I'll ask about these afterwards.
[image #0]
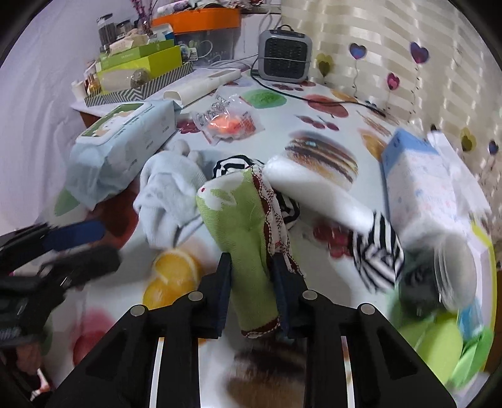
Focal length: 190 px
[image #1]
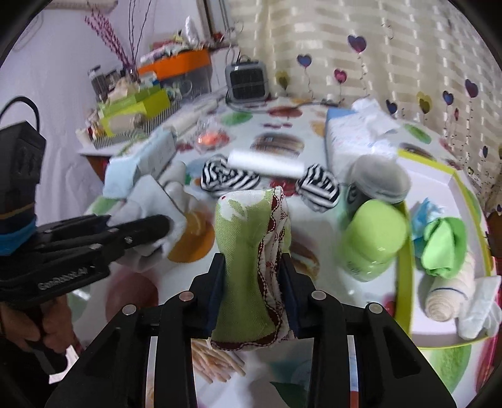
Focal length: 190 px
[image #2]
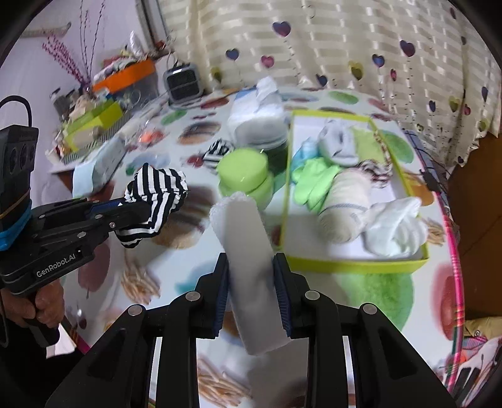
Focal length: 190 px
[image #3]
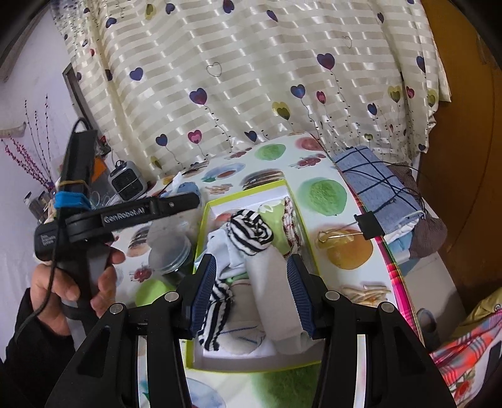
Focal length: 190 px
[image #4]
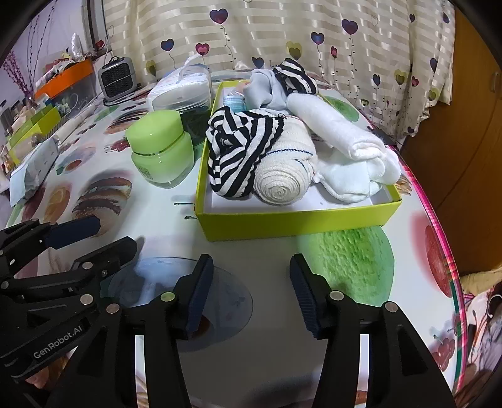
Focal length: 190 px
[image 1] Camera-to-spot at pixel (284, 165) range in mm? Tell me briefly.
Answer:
Roughly 234 mm from the viewpoint.
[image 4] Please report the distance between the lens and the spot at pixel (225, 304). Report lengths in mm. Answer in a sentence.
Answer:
The depth is 110 mm.
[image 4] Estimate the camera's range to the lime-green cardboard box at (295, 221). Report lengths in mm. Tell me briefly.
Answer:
Approximately 122 mm.
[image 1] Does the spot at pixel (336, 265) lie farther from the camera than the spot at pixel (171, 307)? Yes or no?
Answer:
Yes
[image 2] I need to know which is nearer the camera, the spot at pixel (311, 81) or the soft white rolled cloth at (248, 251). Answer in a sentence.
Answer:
It's the soft white rolled cloth at (248, 251).
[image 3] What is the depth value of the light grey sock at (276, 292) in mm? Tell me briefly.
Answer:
Around 156 mm.
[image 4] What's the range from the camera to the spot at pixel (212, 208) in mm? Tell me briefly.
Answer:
Around 155 mm.
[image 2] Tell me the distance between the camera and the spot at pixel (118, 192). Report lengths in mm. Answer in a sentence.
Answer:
The camera is 300 mm from the spot at pixel (118, 192).
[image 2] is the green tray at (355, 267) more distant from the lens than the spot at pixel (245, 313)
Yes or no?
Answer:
Yes
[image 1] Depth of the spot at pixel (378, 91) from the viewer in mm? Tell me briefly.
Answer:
Roughly 437 mm from the viewpoint.
